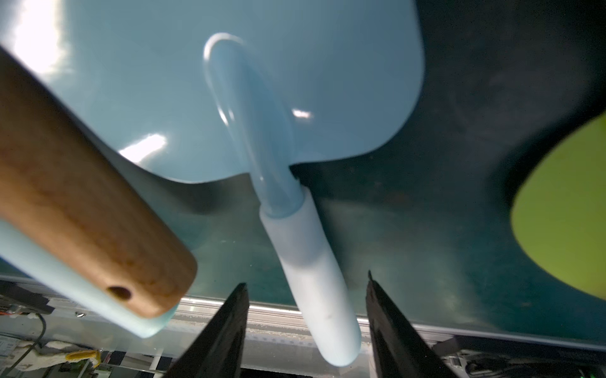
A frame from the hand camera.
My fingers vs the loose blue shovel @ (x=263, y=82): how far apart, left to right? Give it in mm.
14 millimeters to the left
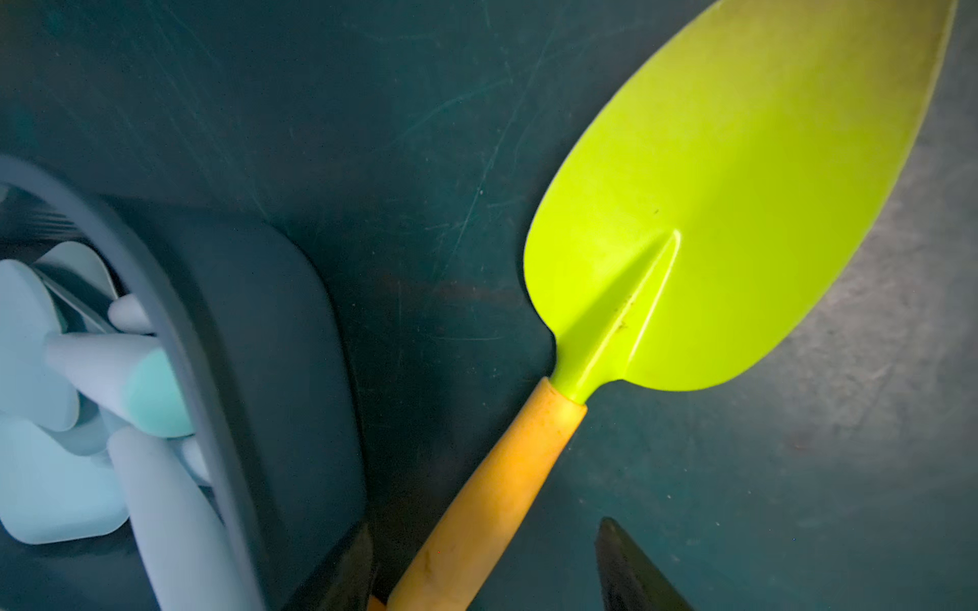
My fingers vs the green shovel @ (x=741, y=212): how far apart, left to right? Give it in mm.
70 millimeters to the right
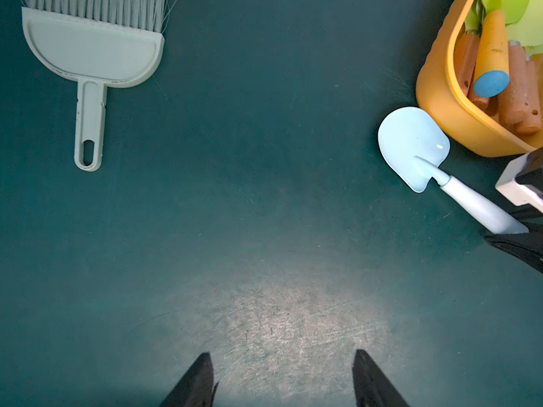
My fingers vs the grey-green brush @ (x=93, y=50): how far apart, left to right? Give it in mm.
178 millimeters to the left
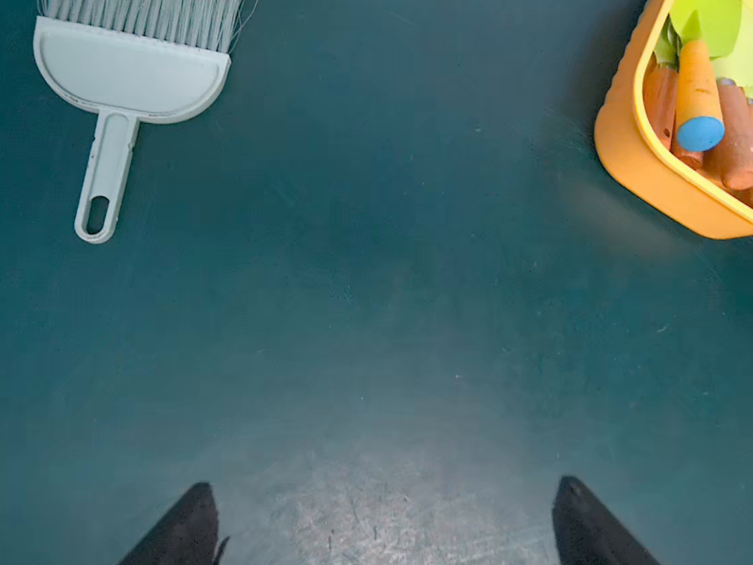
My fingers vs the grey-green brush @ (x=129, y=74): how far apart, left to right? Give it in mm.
165 millimeters to the left
